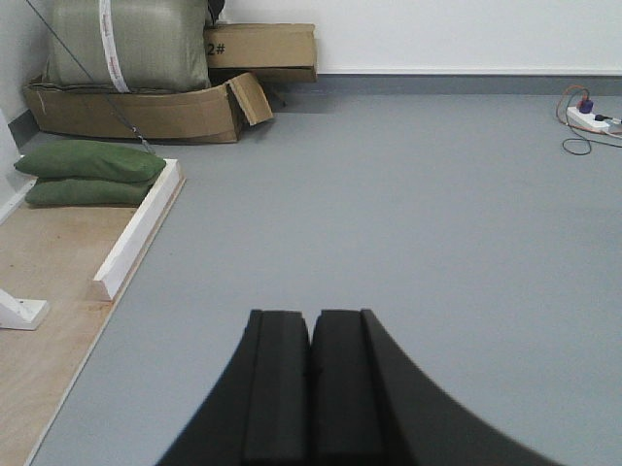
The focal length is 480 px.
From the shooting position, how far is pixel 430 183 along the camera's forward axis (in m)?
1.840

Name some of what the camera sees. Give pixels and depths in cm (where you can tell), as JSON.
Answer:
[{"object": "large olive sack", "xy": [147, 44], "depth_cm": 189.1}, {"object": "grey floor", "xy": [408, 215], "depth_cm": 167.9}, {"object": "open cardboard box", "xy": [147, 109], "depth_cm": 201.7}, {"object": "white band", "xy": [110, 44]}]

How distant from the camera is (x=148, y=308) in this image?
1.358 m

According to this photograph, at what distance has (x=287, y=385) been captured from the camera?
107 millimetres

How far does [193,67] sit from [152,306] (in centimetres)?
104.3

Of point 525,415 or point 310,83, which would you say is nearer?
point 525,415

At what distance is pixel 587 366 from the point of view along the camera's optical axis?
116.9 centimetres

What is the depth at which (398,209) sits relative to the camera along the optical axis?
1712 millimetres

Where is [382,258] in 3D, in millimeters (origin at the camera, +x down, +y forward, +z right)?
(130, 1502, 225)

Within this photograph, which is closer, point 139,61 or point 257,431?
point 257,431

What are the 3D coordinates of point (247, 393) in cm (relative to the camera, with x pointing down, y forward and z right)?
(3.8, 10.4, -1.4)

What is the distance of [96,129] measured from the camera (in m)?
2.149

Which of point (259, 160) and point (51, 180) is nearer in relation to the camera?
point (51, 180)

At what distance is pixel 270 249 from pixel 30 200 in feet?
2.962

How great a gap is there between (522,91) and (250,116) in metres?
1.413

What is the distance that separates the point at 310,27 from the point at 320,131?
0.481 m

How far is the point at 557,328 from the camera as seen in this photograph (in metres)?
1.267

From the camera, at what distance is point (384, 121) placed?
2.275m
